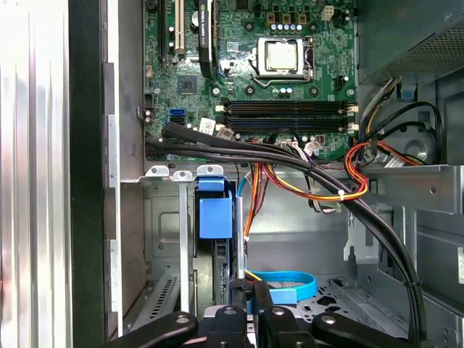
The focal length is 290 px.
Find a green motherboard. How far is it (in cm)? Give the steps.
Position in the image: (181, 96)
Edge pixels: (145, 69), (354, 69)
Size in the image = 354 - 145 = 209 px
Physical size ≈ 24.1 cm
Depth = focal length × physical size / size in the image = 290 × 24.1 / 209 = 33.4 cm
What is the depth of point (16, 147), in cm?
33.2
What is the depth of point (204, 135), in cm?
25.6
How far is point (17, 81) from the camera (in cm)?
33.2
